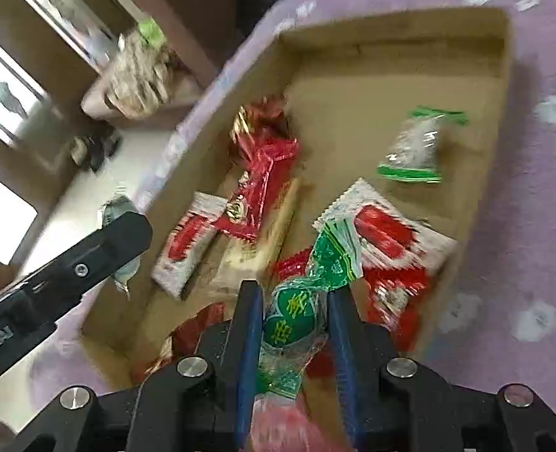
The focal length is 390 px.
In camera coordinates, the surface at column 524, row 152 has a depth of 17.5 cm.
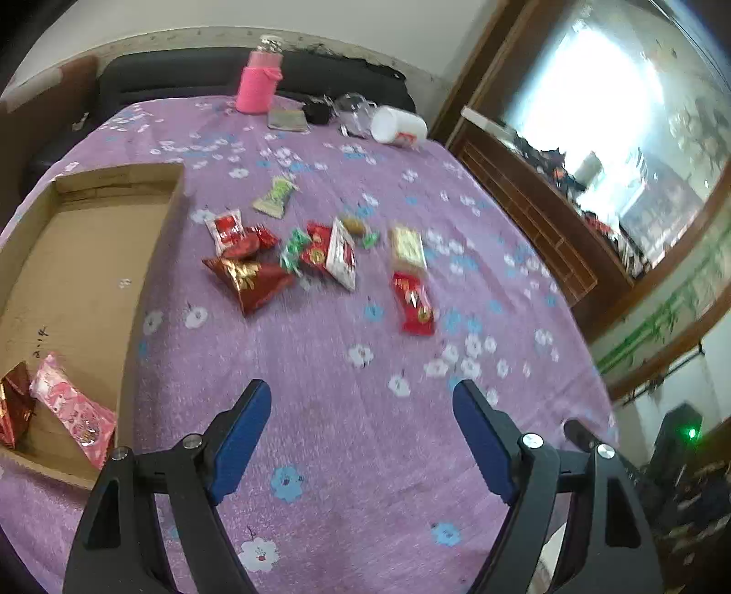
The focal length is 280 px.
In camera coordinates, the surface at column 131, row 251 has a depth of 19.0 cm.
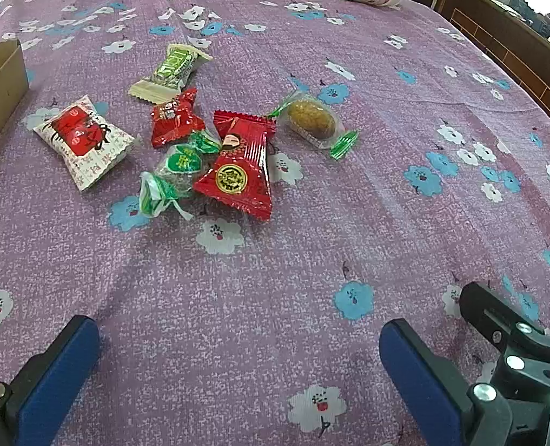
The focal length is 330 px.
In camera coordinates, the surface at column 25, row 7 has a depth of 27.8 cm.
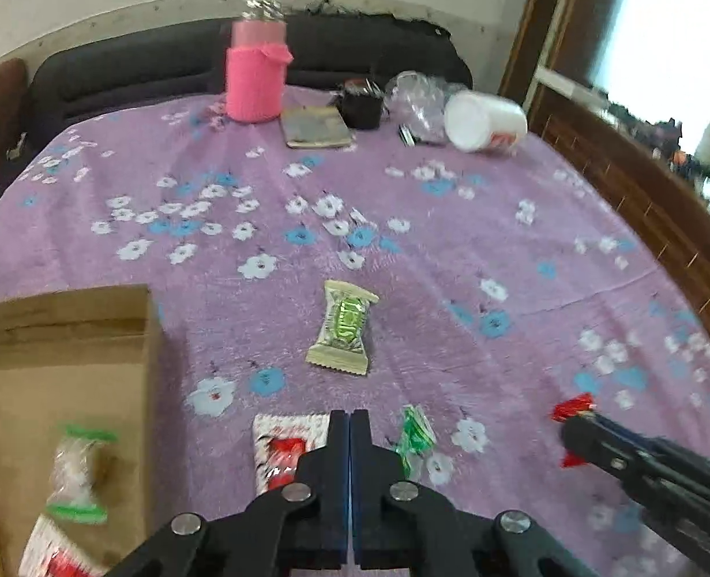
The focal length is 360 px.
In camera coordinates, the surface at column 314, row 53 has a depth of 112.7 cm.
